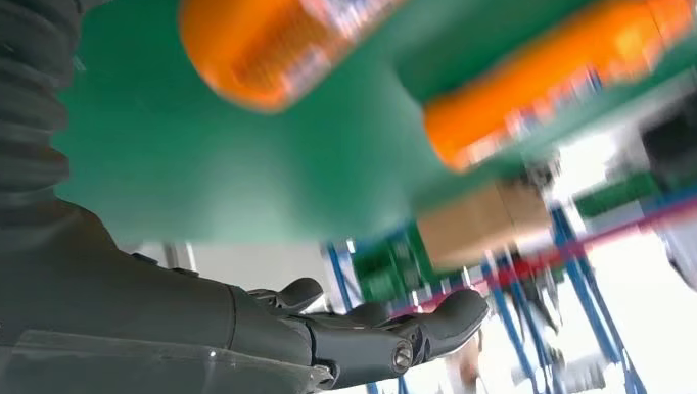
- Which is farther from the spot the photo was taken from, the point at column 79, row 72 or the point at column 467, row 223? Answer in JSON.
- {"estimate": "point at column 467, row 223"}
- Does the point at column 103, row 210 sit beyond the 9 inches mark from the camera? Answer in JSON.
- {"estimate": true}
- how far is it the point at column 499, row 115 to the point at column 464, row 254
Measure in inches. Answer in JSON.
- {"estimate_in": 18}
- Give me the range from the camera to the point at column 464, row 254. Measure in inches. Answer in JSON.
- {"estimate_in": 33}
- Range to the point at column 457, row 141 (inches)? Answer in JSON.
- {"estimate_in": 19}
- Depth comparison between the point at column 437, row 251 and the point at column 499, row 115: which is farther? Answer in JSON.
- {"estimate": "point at column 437, row 251"}
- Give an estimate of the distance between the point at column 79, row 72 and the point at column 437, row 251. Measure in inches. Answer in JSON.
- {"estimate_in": 27}
